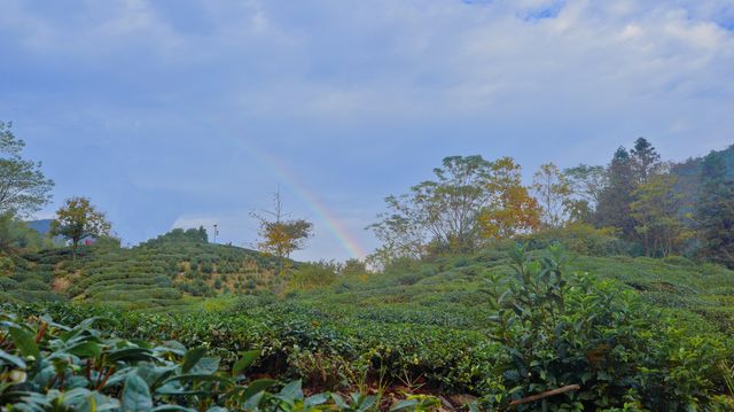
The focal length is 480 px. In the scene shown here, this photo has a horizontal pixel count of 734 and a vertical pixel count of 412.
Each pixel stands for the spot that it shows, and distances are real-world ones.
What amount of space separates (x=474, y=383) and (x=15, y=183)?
24834 mm

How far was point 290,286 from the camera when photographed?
639 inches

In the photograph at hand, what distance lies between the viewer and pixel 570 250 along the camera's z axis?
1645 centimetres

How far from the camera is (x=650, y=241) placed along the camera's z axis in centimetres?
2362

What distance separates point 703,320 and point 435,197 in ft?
52.3

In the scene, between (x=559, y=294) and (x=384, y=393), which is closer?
(x=559, y=294)

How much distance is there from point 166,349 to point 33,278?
2155 centimetres

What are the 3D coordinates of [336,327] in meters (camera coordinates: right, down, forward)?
(-0.20, 0.82, 3.26)

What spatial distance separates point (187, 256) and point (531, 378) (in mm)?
26371

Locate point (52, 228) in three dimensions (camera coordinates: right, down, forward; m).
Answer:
(-15.13, 1.10, 23.23)

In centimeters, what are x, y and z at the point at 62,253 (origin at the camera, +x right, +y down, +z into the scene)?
(-1565, 242, 2484)

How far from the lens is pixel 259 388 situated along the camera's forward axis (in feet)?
3.14

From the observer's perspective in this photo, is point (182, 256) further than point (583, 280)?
Yes

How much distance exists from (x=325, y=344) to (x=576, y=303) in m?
1.41

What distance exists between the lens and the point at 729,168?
32.8m

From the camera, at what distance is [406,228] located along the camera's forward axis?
71.4ft

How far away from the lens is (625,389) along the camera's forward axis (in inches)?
75.1

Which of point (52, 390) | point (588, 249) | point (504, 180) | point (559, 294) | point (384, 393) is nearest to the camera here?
point (52, 390)

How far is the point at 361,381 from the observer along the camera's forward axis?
2.38 meters

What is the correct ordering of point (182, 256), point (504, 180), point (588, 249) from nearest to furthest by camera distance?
point (588, 249), point (504, 180), point (182, 256)

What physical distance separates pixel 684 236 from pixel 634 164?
751cm

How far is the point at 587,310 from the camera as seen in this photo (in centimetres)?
197

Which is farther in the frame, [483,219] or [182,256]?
[182,256]
